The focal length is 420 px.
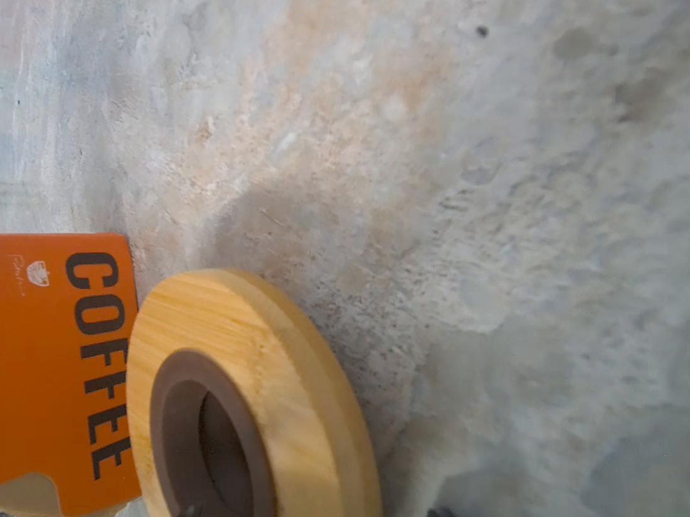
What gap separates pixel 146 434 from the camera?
0.131 metres

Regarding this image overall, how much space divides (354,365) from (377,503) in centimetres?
3.2

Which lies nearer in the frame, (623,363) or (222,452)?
(623,363)

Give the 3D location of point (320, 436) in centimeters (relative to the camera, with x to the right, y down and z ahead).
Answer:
(-0.5, 3.3, 8.1)

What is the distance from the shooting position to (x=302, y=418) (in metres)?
0.083

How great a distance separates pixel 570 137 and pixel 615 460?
0.052 metres

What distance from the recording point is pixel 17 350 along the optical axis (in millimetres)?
143

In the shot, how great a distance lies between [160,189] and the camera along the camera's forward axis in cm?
16.9

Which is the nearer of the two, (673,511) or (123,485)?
(673,511)

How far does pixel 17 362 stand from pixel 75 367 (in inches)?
0.83

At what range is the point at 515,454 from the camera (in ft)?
0.274

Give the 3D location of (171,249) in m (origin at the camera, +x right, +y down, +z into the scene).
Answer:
(-0.070, -0.003, 0.165)

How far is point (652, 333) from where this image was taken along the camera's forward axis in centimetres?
7.0

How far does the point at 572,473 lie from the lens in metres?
0.077

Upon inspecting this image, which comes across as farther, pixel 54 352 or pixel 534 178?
pixel 54 352

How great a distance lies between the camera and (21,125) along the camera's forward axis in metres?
0.291

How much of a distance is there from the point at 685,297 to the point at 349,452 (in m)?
0.060

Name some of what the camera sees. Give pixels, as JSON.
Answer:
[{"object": "wooden ring", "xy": [305, 385]}]
